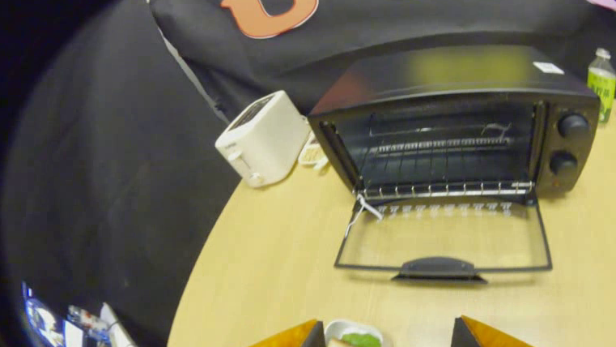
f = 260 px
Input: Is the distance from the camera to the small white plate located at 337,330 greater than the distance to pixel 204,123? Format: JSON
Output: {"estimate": false}
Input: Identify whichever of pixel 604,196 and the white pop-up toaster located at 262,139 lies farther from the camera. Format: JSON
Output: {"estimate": "white pop-up toaster located at 262,139"}
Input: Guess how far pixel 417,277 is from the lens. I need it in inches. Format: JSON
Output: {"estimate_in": 10.2}
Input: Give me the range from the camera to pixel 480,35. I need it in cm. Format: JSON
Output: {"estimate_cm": 48.0}
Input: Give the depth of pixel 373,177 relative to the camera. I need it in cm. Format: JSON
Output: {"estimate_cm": 39.1}
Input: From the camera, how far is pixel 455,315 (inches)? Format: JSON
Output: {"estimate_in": 8.1}
